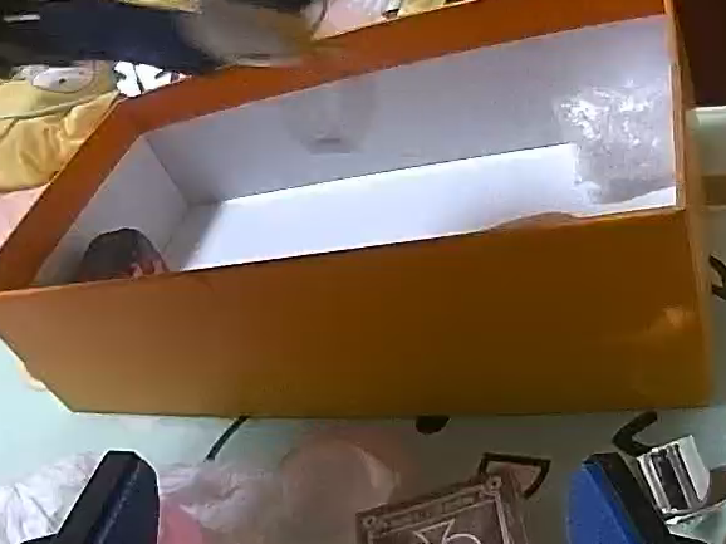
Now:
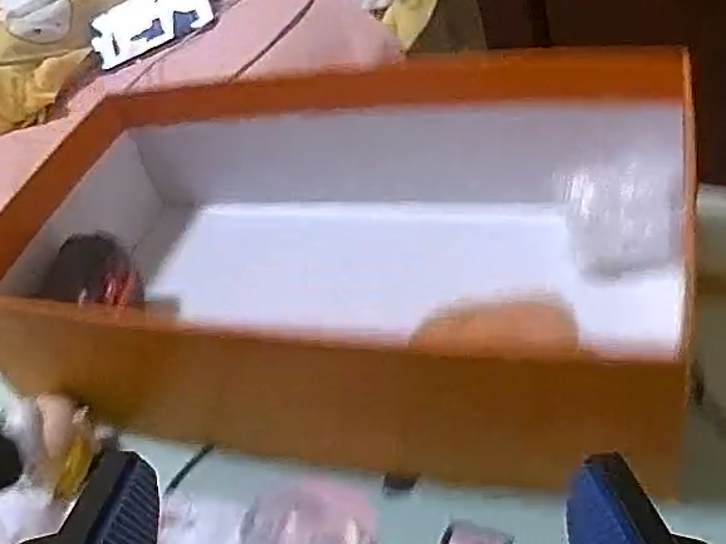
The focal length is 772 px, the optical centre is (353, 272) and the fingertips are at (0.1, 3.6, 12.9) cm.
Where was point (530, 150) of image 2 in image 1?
[528, 84]
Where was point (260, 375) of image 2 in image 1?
[286, 322]
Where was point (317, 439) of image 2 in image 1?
[346, 391]
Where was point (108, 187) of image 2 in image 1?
[131, 190]
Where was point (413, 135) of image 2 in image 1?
[414, 90]
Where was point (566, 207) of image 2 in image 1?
[573, 136]
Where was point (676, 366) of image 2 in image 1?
[680, 227]
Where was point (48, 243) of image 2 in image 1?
[75, 244]
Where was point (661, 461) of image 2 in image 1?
[694, 354]
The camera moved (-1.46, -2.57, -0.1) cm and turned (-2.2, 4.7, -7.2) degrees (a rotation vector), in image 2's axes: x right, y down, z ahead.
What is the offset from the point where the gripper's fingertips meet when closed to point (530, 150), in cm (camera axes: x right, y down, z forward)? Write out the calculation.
In image 1: (528, 84)
Lens distortion: small
Corrected for the turn = (528, 84) rotated by (2.2, -4.7, 7.2) degrees = (488, 75)
Parallax in y = 75 - 150 = -75 px
Pixels from centre = 75 - 272 = -197 px
Depth = (focal length * move down - pixels from centre * move ahead) / parallax = (772 * (-2.57) - (-197) * (-0.1)) / (-75) = (-1984.04 - 19.7) / (-75) = -2003.74 / (-75) = 26.7 cm
Right of the camera ≈ 6.3 cm
Down from the camera ≈ -4.4 cm
From the fingertips = (right, down, depth) - fingertips = (6.3, -4.4, 26.7) - (0.1, 3.6, 12.9) = (6.2, -8.0, 13.8) cm
Between the fingers? no
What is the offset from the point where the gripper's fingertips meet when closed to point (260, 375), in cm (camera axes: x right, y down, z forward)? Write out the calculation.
In image 1: (286, 322)
Lens distortion: small
Corrected for the turn = (286, 322) rotated by (2.2, -4.7, 7.2) degrees = (218, 280)
Parallax in y = 280 - 375 = -95 px
Pixels from centre = 280 - 272 = 8 px
Depth = (focal length * move down - pixels from centre * move ahead) / parallax = (772 * (-2.57) - 8 * (-0.1)) / (-95) = (-1984.04 - (-0.8)) / (-95) = -1983.24 / (-95) = 20.9 cm
Right of the camera = (x - centre x) * depth / focal length = (260 - 353) * 20.9 / 772 = -2.5 cm
Down from the camera = (y - centre y) * depth / focal length = (375 - 272) * 20.9 / 772 = 2.8 cm
From the fingertips = (right, down, depth) - fingertips = (-2.5, 2.8, 20.9) - (0.1, 3.6, 12.9) = (-2.6, -0.8, 8.0) cm
Between the fingers? no
